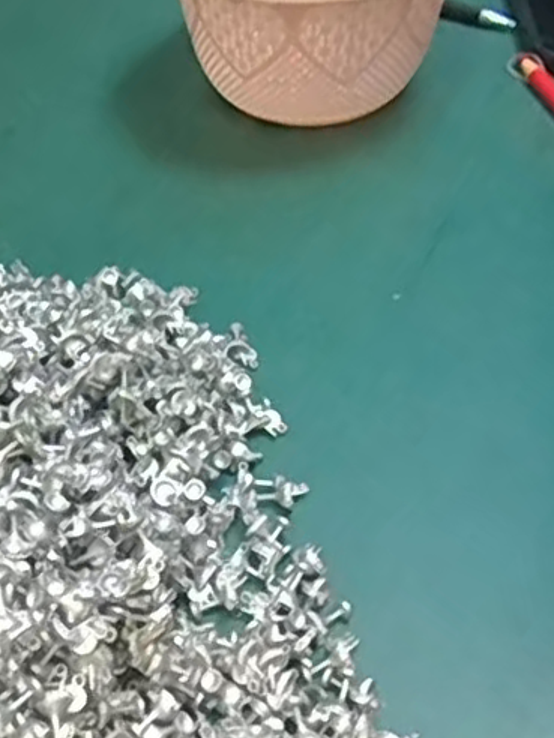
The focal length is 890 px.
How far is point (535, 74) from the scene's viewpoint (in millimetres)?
453

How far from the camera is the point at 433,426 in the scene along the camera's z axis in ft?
1.051

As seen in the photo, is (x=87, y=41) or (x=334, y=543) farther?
(x=87, y=41)

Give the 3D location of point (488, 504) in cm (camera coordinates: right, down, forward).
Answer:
(7.0, 4.5, 30.2)

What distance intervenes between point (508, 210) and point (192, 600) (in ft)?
0.722

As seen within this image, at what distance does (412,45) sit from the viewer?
41.1 cm

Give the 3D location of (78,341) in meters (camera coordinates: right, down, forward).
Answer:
(-0.064, -0.009, 0.284)

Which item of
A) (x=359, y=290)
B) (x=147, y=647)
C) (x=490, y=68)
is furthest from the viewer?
(x=490, y=68)

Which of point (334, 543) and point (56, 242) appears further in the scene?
point (56, 242)

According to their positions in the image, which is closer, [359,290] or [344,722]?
[344,722]

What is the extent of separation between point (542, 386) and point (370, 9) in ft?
0.560

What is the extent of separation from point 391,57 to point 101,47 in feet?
0.595

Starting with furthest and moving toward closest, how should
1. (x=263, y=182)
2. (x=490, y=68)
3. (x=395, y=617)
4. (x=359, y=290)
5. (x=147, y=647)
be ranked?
(x=490, y=68)
(x=263, y=182)
(x=359, y=290)
(x=395, y=617)
(x=147, y=647)

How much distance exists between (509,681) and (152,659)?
10.5 cm

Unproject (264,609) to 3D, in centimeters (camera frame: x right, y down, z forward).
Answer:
(-0.4, 7.2, 26.5)

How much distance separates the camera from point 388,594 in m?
0.278

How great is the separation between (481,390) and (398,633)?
100 millimetres

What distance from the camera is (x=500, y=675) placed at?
10.39 inches

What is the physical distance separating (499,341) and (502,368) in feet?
0.044

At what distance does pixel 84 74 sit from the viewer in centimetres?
48.1

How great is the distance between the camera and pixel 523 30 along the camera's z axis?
0.481m

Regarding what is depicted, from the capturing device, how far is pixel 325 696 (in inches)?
9.96

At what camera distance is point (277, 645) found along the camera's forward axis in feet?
0.832
